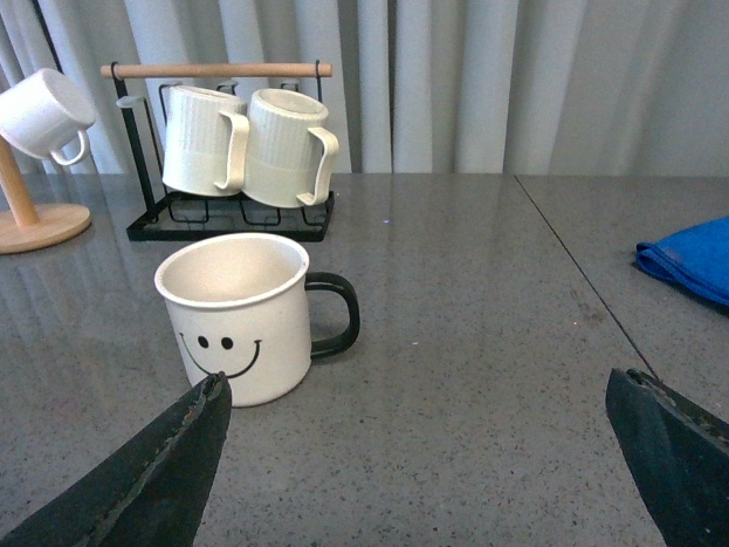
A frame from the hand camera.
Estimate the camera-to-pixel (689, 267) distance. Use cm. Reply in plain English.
Pixel (689, 267) sits about 42.8 cm away.
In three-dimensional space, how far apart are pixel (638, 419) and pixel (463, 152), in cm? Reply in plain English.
~69.9 cm
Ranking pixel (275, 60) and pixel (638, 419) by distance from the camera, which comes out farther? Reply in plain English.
Pixel (275, 60) is farther.
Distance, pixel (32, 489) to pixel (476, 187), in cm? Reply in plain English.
~61.0 cm
